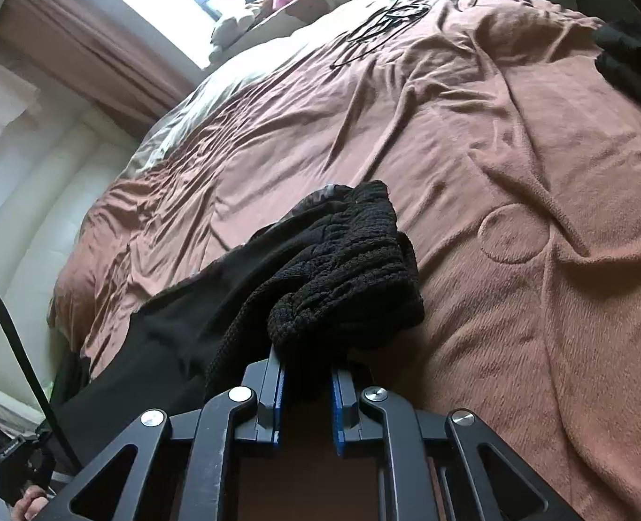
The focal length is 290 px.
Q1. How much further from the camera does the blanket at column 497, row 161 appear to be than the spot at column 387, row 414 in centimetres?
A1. approximately 14.3 cm

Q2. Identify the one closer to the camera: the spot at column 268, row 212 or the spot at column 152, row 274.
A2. the spot at column 268, row 212

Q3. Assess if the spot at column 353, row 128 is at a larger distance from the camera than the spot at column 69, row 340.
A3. no

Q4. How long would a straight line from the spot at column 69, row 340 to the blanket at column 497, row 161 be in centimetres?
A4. approximately 115.3 cm

